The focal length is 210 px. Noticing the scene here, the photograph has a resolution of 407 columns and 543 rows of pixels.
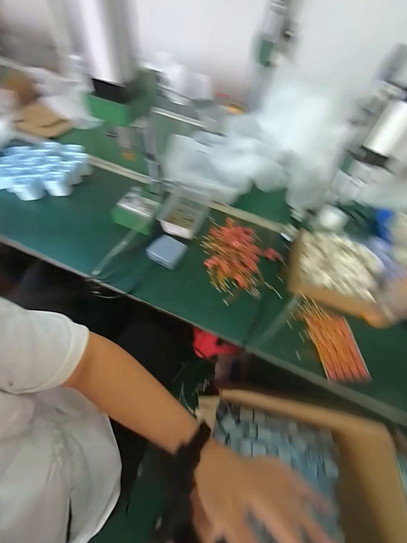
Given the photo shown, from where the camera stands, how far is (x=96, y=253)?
29.92 inches

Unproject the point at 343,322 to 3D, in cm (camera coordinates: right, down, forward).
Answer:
(35.5, 13.0, 53.9)

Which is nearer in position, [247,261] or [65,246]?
[247,261]

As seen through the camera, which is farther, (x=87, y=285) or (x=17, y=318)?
(x=87, y=285)

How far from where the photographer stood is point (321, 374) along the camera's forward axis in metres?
0.477

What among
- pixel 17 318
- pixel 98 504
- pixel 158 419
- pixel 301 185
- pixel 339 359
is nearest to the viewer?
pixel 17 318

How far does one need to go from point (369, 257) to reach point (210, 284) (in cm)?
42.1

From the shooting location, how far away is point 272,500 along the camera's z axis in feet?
0.893

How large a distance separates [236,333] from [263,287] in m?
0.148

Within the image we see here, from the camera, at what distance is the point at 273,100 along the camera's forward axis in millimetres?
821

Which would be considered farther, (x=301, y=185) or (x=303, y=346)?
(x=301, y=185)

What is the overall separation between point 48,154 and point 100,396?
775 mm

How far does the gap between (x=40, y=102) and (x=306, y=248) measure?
1.225m

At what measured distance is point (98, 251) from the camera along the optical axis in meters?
0.758

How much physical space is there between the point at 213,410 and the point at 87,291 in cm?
55.6

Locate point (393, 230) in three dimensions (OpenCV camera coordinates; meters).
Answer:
(0.637, -0.136, 0.713)

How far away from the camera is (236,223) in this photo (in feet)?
2.218

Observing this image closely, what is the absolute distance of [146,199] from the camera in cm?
64.1

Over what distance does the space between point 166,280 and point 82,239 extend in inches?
14.69

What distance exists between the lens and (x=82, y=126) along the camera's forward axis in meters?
0.900

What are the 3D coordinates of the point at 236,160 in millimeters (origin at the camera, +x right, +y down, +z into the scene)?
(107, -363, 693)

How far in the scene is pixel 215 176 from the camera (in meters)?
0.742

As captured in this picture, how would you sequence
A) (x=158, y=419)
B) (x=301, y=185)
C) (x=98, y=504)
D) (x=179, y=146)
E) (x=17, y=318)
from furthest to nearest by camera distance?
(x=301, y=185), (x=179, y=146), (x=98, y=504), (x=158, y=419), (x=17, y=318)
